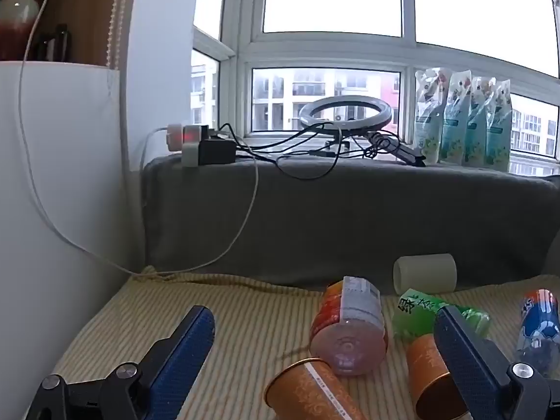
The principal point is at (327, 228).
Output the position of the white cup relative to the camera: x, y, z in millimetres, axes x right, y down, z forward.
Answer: [163, 76, 462]
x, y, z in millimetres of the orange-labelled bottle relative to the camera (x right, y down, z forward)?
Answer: [28, 104, 282]
